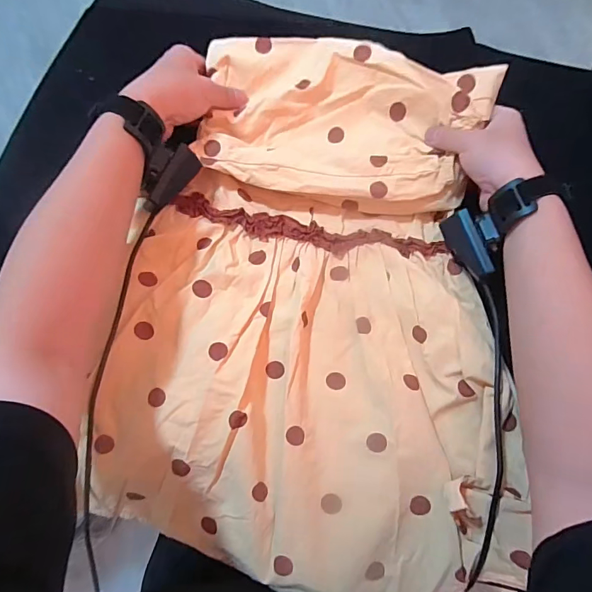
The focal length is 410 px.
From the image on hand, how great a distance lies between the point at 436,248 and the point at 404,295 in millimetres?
65

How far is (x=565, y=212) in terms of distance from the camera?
353mm

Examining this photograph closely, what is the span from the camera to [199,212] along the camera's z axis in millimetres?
448

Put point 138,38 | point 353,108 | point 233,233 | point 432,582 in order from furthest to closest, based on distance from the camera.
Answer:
1. point 138,38
2. point 353,108
3. point 233,233
4. point 432,582

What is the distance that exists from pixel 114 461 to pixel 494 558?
0.364 metres

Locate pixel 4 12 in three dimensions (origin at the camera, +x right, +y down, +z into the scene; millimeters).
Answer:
(-1089, -1032, 1664)

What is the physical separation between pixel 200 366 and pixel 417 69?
0.366 meters

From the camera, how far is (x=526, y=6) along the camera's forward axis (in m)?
1.786

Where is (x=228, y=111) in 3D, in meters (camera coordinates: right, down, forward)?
(-0.073, -0.195, 0.474)

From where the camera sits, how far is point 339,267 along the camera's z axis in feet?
1.457

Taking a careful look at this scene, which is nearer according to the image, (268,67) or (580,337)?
(580,337)

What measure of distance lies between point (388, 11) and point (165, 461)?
6.276 feet

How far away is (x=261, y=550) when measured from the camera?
346mm

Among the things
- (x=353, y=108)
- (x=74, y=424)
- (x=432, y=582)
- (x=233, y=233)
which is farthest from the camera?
(x=353, y=108)

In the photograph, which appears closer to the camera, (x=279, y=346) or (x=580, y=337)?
(x=580, y=337)

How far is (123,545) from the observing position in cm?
95.9

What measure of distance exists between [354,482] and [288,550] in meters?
0.085

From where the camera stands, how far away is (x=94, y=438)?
371 millimetres

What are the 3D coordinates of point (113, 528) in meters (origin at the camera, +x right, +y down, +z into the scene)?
(-0.466, 0.598, 0.964)

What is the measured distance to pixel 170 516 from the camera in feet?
1.221

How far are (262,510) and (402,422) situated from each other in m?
0.153

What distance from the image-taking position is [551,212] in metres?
0.353

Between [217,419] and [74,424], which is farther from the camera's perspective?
[217,419]
